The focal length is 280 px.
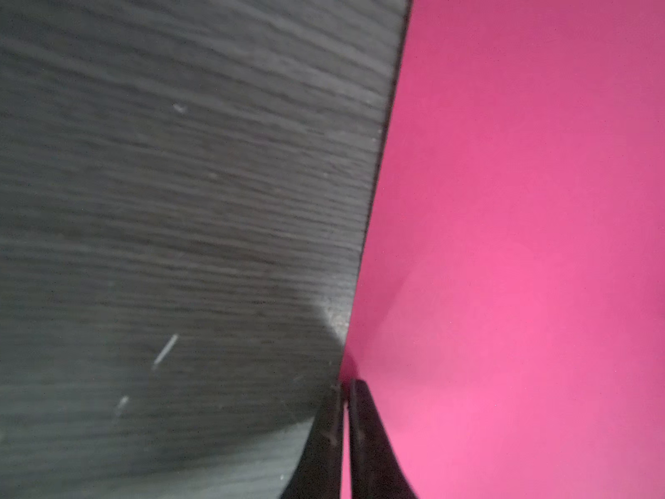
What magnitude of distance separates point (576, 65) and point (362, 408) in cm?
11.1

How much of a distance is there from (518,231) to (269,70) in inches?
3.37

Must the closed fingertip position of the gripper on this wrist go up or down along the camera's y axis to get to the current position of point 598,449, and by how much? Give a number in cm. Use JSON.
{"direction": "down", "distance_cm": 3.9}

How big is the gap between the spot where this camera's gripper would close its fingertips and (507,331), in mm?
63

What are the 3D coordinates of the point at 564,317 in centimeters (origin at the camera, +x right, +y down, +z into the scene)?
(8.6, 2.4, 10.2)

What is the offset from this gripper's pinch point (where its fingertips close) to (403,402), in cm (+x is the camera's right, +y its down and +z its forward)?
(2.2, 0.2, 0.1)

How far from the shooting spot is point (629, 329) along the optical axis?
0.11 metres

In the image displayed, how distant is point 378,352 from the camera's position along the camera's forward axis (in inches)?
3.62

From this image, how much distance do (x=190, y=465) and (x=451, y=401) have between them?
0.09m

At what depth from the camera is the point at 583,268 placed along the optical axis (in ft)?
0.32

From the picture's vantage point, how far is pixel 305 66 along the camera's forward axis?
0.214 ft

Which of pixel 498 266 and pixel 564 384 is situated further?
pixel 564 384

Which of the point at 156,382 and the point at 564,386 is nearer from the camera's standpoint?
the point at 156,382

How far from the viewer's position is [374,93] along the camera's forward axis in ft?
0.23

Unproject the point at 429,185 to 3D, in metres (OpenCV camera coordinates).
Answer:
(0.029, -0.018, 0.080)

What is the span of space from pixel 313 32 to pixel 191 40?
0.03 meters

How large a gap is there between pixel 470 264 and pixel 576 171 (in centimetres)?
4.4

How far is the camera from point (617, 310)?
0.11m

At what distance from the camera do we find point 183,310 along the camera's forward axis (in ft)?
0.24

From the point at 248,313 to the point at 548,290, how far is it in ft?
0.33

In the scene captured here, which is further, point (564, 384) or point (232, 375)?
point (564, 384)

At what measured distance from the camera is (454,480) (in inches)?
4.33

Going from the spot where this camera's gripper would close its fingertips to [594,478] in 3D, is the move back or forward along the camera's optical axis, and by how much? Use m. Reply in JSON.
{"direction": "forward", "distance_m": 0.035}

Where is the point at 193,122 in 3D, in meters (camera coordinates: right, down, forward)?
(-0.031, -0.026, 0.062)

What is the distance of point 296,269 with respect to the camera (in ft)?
0.26
